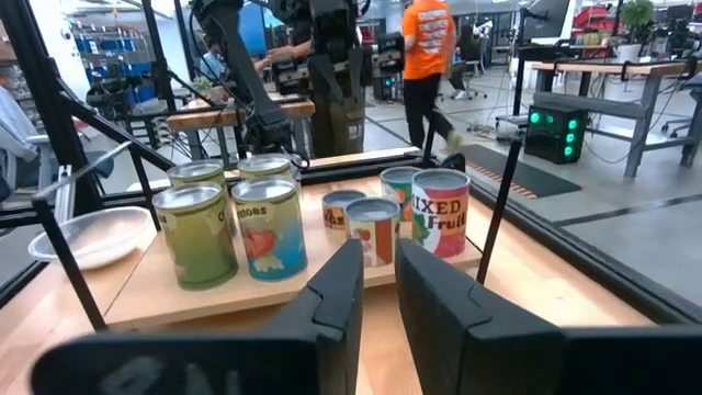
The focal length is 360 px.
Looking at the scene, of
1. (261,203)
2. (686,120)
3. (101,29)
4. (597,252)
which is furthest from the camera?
(101,29)

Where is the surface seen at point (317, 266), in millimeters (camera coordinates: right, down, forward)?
(-38, 78, 411)

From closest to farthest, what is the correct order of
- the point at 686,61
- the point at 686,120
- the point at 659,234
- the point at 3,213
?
the point at 3,213 < the point at 659,234 < the point at 686,61 < the point at 686,120

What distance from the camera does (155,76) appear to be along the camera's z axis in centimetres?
187.9

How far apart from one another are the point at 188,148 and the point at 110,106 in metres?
0.370

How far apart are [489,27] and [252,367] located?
516.8cm

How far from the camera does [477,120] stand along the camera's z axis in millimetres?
3571

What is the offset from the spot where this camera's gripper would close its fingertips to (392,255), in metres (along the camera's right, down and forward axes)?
(0.037, 0.046, 0.295)

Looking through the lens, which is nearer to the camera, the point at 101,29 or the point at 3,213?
the point at 3,213

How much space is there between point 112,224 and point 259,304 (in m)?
0.381

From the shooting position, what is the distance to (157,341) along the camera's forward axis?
0.032 m

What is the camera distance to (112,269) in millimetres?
515

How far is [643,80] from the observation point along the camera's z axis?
8.244 feet

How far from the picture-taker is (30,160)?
1.710 meters

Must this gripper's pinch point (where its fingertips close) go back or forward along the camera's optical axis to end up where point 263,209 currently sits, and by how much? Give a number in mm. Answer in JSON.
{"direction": "forward", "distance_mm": 245}

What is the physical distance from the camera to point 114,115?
165.0 cm

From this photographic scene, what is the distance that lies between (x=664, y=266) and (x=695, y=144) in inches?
64.67

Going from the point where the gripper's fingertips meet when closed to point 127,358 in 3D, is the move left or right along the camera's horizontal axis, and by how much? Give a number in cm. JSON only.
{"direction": "left", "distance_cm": 3.1}

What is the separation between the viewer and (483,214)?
0.586 m

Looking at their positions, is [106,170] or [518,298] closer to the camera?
[518,298]

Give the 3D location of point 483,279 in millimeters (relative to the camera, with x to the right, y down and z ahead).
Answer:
(157, 95, 418)

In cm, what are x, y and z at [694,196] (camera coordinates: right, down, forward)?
(208.1, -0.9, 212.2)

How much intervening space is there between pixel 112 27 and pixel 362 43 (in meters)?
4.520

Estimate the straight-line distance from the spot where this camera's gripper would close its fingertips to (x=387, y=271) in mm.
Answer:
293

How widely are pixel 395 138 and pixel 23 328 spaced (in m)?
3.061

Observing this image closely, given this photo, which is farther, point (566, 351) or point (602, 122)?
point (602, 122)

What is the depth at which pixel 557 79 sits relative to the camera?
2861mm
